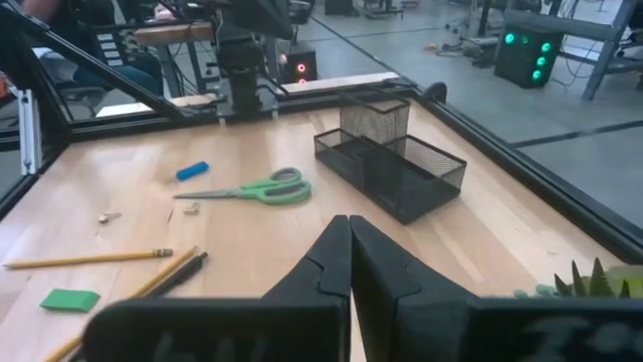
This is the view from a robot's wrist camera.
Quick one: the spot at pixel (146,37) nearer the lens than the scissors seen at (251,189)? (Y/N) N
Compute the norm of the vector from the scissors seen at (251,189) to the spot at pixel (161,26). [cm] 157.6 centimetres
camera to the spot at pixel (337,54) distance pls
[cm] 403.1 centimetres
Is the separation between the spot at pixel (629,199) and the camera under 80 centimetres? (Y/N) N
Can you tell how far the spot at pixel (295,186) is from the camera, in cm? 46.3 centimetres
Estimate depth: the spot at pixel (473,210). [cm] 41.1 centimetres
